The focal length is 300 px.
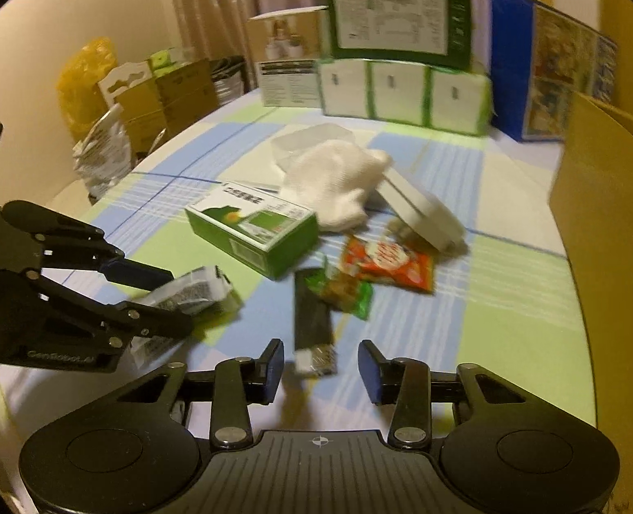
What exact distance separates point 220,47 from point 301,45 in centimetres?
144.8

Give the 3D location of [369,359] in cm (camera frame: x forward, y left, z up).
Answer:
(11.1, -2.0, -3.9)

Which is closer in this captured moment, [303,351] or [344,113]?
[303,351]

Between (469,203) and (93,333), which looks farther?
(469,203)

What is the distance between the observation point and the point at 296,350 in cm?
17.4

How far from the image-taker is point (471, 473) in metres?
0.041

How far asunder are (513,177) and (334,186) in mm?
222

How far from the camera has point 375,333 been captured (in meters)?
0.185

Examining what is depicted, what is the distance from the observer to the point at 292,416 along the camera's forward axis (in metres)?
0.151

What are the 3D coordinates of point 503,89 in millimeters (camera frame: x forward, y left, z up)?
(346, -277, 255)

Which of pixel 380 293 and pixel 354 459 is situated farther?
pixel 380 293

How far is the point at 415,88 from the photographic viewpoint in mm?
366

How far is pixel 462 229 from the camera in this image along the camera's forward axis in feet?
0.690

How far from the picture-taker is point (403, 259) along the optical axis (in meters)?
0.209

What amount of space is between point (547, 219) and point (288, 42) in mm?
456

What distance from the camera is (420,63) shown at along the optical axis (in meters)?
0.339

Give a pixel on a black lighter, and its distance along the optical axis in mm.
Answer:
(313,317), 186 mm

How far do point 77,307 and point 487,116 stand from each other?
1.567ft
